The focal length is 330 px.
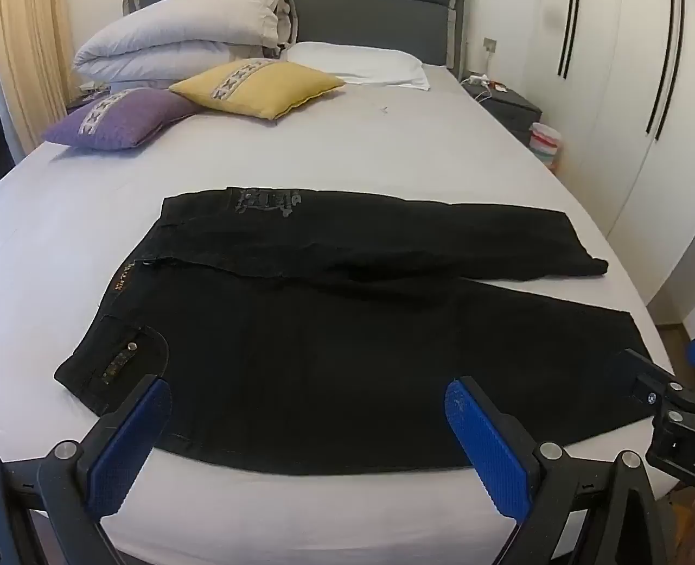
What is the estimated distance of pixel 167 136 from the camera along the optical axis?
0.715 meters

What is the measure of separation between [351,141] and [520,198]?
1.270 feet

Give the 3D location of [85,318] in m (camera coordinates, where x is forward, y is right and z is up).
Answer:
(0.331, -0.326, -0.045)

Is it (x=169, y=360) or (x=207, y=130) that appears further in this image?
(x=207, y=130)

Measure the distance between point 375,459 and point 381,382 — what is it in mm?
76

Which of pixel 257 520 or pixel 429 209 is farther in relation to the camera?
pixel 429 209

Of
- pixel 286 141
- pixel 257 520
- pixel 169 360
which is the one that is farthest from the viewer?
pixel 286 141

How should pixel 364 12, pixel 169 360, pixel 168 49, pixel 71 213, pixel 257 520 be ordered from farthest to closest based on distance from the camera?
pixel 364 12 → pixel 168 49 → pixel 71 213 → pixel 169 360 → pixel 257 520

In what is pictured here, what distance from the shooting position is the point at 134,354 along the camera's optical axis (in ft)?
0.983

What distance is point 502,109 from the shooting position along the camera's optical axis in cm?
148.7

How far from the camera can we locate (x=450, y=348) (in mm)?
344

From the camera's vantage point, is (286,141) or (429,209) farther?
(286,141)

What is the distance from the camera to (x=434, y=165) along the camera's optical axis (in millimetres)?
672

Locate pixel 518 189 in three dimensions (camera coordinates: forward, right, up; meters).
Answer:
(0.651, 0.376, 0.199)

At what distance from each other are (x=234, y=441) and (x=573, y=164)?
6.133 feet

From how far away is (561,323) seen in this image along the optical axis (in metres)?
0.380

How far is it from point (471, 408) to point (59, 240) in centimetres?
64.1

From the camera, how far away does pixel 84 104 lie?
124.0cm

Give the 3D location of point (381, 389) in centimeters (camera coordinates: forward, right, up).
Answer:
(30.5, 3.3, -10.0)

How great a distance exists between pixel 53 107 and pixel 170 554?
222.0 centimetres

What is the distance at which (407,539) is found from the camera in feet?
0.705

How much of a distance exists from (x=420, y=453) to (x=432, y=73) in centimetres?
161.5

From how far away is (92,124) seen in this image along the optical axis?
61.2 centimetres
